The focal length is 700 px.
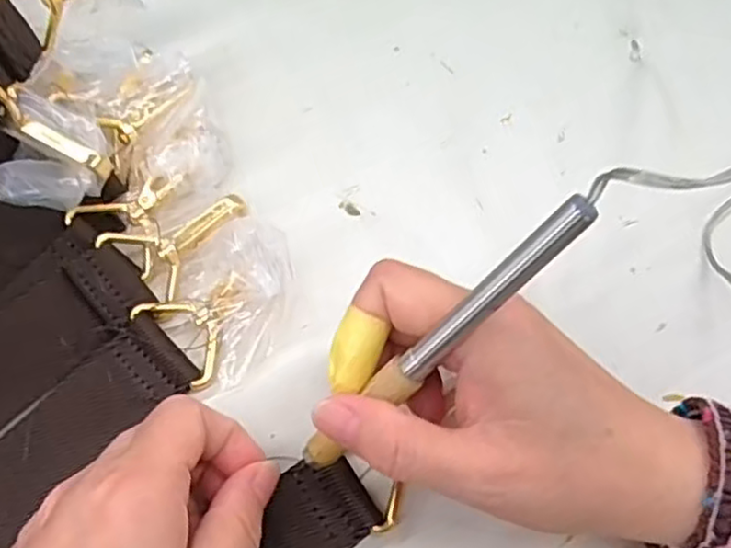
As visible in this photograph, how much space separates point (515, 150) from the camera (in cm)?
35.1

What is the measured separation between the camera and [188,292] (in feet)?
0.965

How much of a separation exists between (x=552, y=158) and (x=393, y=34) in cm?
11.7

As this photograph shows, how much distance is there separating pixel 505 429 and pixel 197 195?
169mm

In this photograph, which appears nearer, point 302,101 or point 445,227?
point 445,227

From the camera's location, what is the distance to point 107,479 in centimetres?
19.6

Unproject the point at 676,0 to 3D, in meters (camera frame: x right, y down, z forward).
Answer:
(0.181, -0.160, 0.415)

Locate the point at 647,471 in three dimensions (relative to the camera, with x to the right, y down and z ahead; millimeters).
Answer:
(82, 58, 208)

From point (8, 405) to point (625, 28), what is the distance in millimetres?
368

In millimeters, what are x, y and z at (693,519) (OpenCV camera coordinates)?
(96, 72, 209)

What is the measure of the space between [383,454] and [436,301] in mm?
48

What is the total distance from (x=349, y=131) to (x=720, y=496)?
228 mm

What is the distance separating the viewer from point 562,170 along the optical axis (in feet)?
1.129

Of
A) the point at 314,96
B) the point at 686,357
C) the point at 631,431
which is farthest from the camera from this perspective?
the point at 314,96

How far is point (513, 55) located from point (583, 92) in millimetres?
44

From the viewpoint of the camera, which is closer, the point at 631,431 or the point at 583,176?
the point at 631,431

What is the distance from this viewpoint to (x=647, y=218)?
327 mm

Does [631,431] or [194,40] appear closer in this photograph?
[631,431]

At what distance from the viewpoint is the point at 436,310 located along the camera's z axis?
0.213 m

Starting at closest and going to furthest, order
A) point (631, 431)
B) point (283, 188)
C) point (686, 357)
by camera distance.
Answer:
point (631, 431) → point (686, 357) → point (283, 188)

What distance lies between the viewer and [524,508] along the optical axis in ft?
0.675

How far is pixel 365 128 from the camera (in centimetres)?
35.4

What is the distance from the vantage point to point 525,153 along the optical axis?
35.1 centimetres
